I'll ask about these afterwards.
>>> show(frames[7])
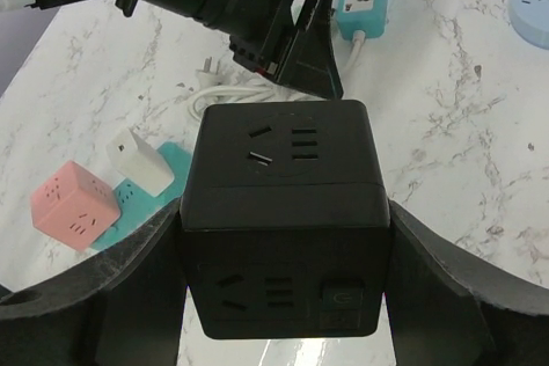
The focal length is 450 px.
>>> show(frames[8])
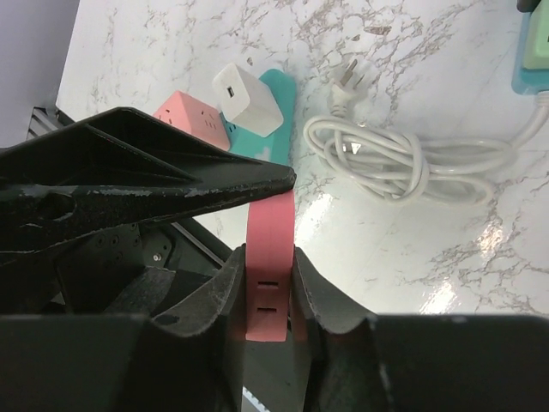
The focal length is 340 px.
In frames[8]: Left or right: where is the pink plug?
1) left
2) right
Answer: 1
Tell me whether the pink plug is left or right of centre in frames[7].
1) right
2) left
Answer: 2
